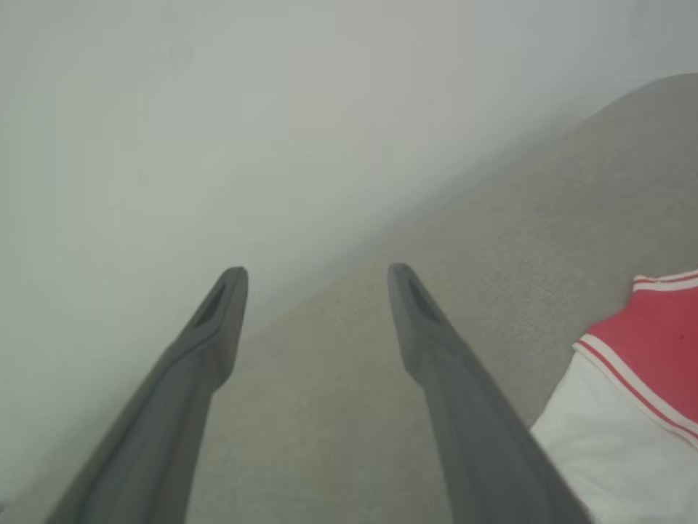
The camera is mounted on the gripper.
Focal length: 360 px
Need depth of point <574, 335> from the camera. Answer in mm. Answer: 307 mm.
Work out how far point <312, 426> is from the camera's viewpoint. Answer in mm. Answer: 313 mm.
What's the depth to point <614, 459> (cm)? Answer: 24.0 cm.
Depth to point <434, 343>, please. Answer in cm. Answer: 7.8 cm.
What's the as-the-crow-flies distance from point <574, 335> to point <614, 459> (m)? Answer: 0.097 m.
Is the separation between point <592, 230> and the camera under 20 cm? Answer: No.
